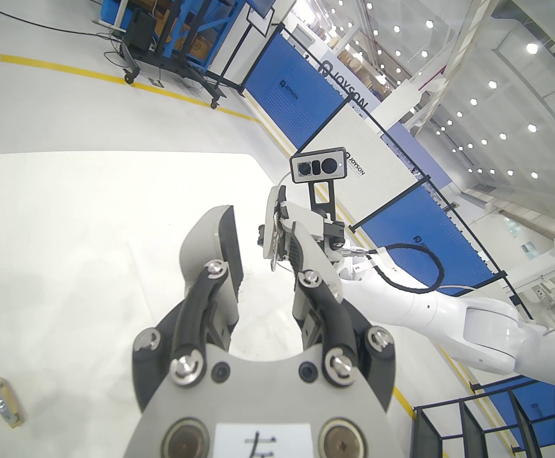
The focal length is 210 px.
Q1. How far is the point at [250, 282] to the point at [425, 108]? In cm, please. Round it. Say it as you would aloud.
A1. Six hundred forty-five centimetres.

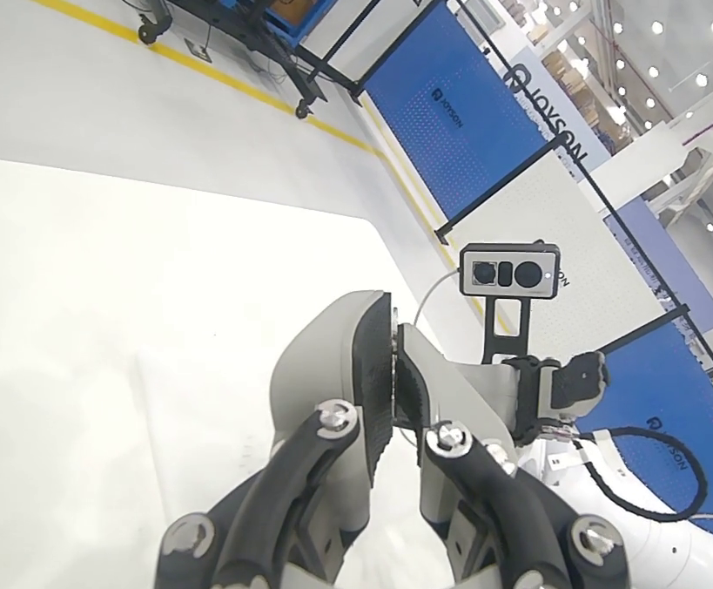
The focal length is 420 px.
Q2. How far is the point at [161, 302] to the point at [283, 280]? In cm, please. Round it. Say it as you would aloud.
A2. Seventeen centimetres.

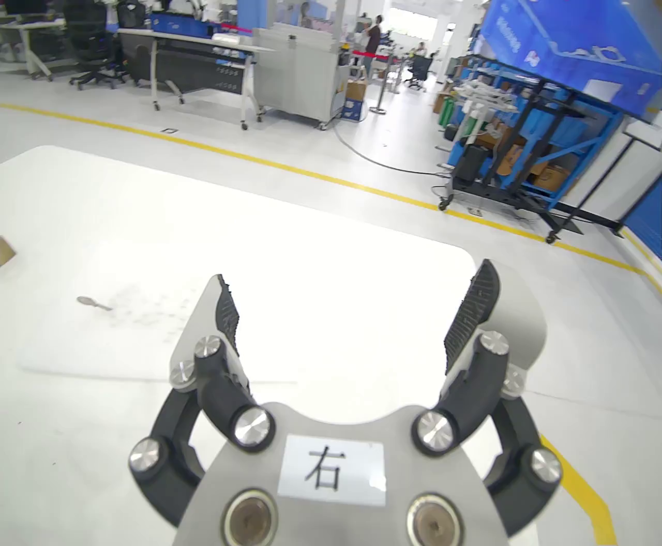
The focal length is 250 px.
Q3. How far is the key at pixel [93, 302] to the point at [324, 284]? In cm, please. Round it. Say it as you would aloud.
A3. Thirty centimetres.

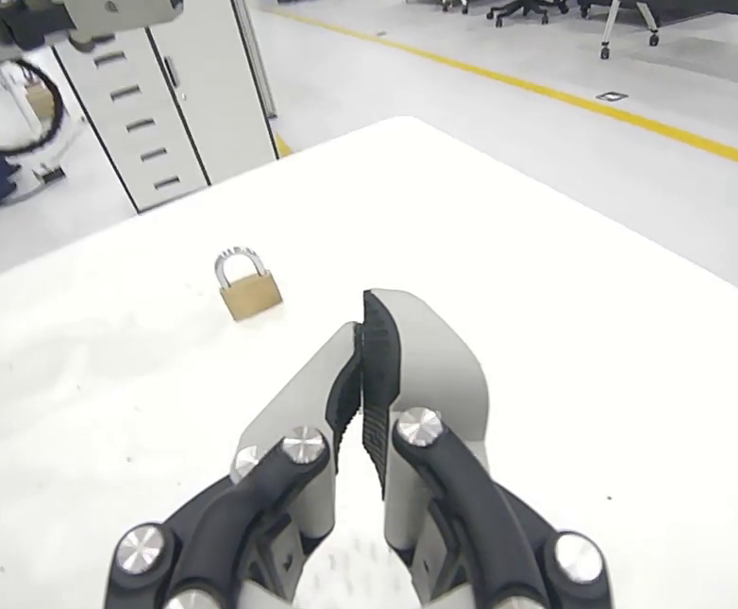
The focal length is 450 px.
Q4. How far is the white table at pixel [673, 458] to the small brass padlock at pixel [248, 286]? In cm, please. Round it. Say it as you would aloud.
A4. Thirty centimetres.

